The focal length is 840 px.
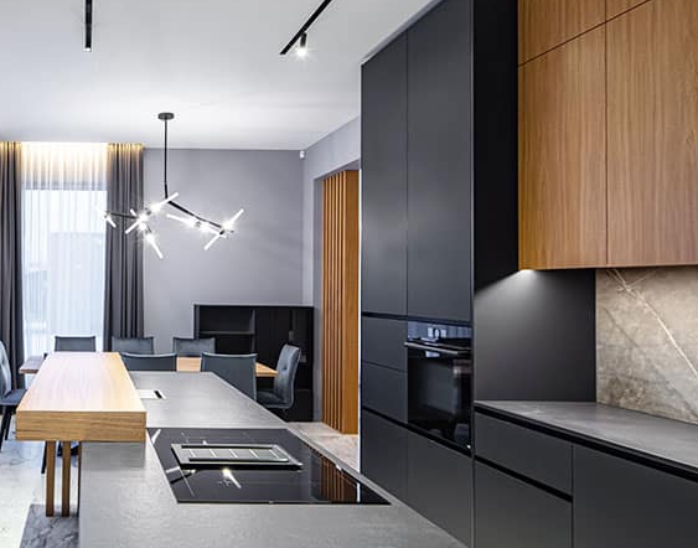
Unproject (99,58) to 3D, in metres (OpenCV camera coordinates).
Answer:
(-1.53, -1.31, 5.23)

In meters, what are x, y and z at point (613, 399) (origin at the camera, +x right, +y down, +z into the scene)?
(1.11, 0.53, 3.51)

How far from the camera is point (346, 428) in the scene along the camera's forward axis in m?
7.71

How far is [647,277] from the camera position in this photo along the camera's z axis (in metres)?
3.32

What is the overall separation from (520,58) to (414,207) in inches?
36.6

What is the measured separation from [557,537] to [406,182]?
2148 mm

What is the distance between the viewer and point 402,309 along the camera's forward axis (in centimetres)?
444

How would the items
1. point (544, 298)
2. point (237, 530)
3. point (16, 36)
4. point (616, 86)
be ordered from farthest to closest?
1. point (16, 36)
2. point (544, 298)
3. point (616, 86)
4. point (237, 530)

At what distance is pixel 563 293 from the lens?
366cm

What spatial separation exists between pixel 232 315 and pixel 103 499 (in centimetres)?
681

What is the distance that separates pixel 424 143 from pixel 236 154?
15.6 ft

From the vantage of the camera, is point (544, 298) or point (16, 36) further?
point (16, 36)

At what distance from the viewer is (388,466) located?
459cm

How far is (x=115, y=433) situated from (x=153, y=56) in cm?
357

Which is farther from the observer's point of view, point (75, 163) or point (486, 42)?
point (75, 163)

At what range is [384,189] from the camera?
4.78m

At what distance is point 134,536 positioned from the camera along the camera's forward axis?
1.29 m

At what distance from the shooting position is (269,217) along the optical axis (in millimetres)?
8701

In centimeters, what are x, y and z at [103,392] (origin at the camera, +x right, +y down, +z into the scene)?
(-75, 36, 253)

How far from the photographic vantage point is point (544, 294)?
3652 mm

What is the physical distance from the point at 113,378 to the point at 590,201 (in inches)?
74.2

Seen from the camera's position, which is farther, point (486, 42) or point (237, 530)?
point (486, 42)

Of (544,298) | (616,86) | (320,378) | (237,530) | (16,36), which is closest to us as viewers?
(237,530)
